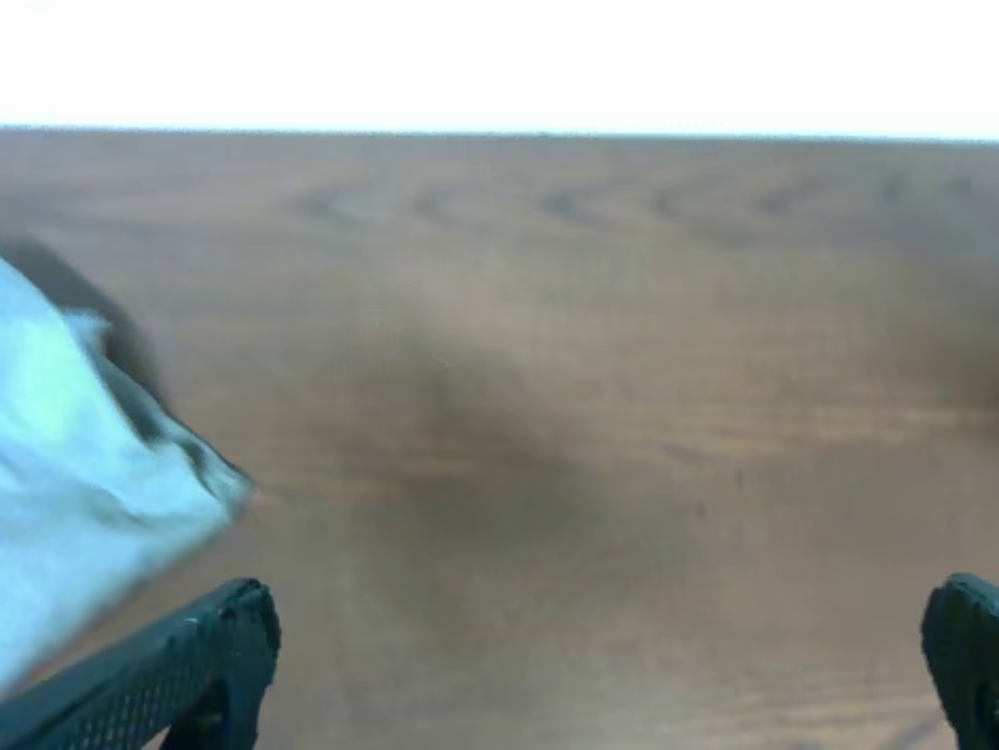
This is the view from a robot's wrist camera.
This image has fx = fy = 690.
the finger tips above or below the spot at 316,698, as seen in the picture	above
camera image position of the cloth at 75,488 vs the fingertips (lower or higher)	higher
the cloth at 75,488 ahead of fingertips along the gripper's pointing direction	218 mm
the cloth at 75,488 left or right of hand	left
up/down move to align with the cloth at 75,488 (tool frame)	138 mm down
